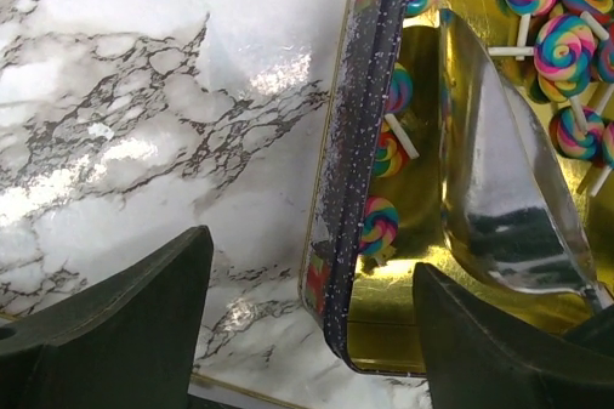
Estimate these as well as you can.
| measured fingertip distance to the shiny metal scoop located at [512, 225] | 68mm |
